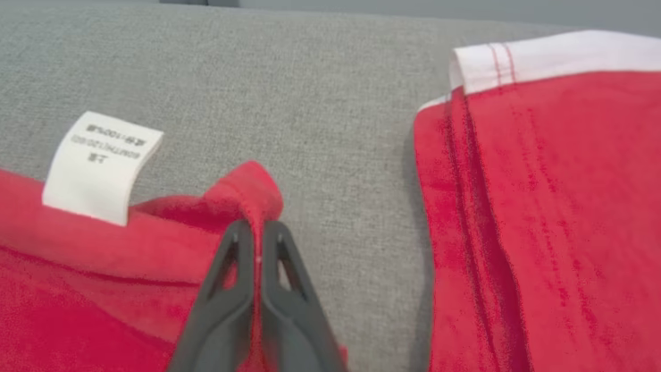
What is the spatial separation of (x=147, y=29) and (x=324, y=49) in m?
0.109

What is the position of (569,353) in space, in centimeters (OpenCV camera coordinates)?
(5.7, 4.0, 11.2)

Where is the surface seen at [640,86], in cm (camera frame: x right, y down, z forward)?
(10.5, -3.4, 16.7)

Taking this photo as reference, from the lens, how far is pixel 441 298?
143 mm

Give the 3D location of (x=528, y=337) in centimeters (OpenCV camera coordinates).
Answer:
(4.8, 3.7, 11.4)

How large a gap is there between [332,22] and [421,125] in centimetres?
11.8

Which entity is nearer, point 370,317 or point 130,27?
point 370,317

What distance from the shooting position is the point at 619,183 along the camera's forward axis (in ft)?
0.471

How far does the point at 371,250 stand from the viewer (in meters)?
0.170

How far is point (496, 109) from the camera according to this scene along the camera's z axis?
0.166 metres

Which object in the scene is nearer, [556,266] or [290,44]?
[556,266]

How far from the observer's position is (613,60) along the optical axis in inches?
6.82

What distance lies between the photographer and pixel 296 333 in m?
0.070

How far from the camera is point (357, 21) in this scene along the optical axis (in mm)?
273

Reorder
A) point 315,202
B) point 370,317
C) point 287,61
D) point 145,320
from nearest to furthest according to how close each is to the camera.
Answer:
point 145,320, point 370,317, point 315,202, point 287,61

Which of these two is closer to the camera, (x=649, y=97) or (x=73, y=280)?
(x=73, y=280)

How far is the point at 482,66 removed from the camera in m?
0.174

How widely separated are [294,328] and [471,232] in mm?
95

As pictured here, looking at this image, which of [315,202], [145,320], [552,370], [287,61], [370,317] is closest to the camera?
[552,370]

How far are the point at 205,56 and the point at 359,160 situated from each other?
0.110m

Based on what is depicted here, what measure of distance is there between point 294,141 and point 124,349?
4.46 inches

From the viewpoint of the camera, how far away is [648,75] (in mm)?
171

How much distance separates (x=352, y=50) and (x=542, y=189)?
0.464 ft
